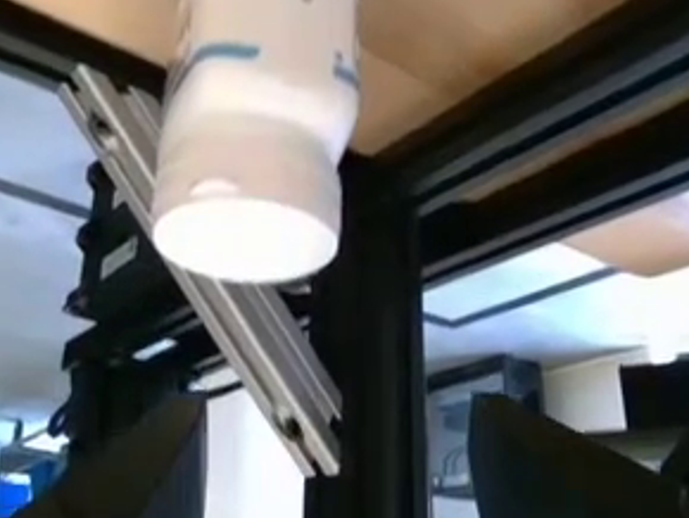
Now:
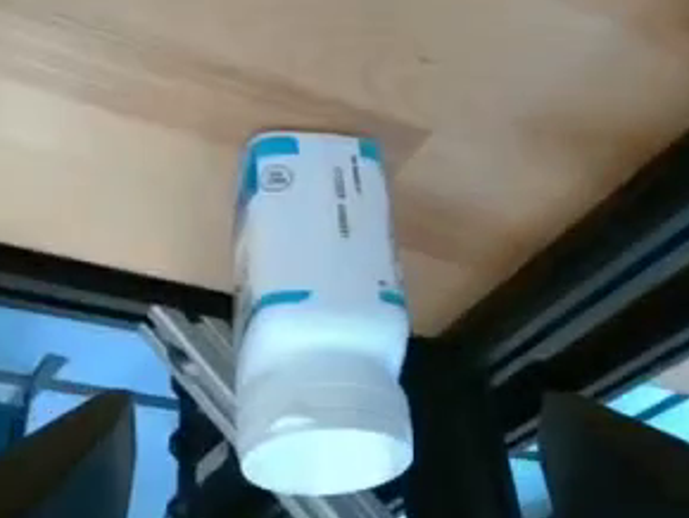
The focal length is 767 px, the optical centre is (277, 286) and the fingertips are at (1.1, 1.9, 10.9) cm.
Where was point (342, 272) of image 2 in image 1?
[296, 37]
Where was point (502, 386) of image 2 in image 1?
[429, 216]
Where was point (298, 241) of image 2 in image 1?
out of view
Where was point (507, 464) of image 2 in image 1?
[420, 299]
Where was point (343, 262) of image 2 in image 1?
[299, 27]
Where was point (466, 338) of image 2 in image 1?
[401, 163]
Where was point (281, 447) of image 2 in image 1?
[199, 214]
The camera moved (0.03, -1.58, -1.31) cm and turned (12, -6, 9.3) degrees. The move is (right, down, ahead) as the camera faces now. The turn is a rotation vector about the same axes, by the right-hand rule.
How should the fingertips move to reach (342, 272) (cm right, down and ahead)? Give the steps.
Match in image 1: (296, 37)
Lens distortion: small
Without the rotation = (296, 37) rotated by (-12, 6, -9.3) degrees = (348, 198)
Shift in y = 198 − 272 = -74 px
Pixels from centre = 198 − 286 = -88 px
Depth = (focal length × move down − pixels from centre × move ahead) ÷ shift = (767 × (-1.58) − (-88) × (-1.31)) ÷ (-74) = (-1211.86 − 115.28) ÷ (-74) = -1327.14 ÷ (-74) = 17.9 cm
Right of the camera = (x − centre x) × depth ÷ focal length = (342 − 277) × 17.9 ÷ 767 = 1.5 cm
Down from the camera = (y − centre y) × depth ÷ focal length = (272 − 286) × 17.9 ÷ 767 = -0.3 cm
From the fingertips = (right, down, depth) − fingertips = (1.5, -0.3, 17.9) − (1.1, 1.9, 10.9) = (0.4, -2.2, 7.0) cm
Is that point where the fingertips would close? no
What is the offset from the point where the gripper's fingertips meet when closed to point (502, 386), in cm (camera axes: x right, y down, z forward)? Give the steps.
Match in image 1: (429, 216)
Lens distortion: small
Without the rotation = (429, 216) rotated by (-12, 6, -9.3) degrees = (514, 346)
Shift in y = 346 − 386 = -40 px
Pixels from centre = 346 − 286 = 60 px
Depth = (focal length × move down − pixels from centre × move ahead) ÷ shift = (767 × (-1.58) − 60 × (-1.31)) ÷ (-40) = (-1211.86 − (-78.6)) ÷ (-40) = -1133.26 ÷ (-40) = 28.3 cm
Right of the camera = (x − centre x) × depth ÷ focal length = (502 − 277) × 28.3 ÷ 767 = 8.3 cm
Down from the camera = (y − centre y) × depth ÷ focal length = (386 − 286) × 28.3 ÷ 767 = 3.7 cm
From the fingertips = (right, down, depth) − fingertips = (8.3, 3.7, 28.3) − (1.1, 1.9, 10.9) = (7.2, 1.8, 17.4) cm
Is that point where the fingertips would close? no
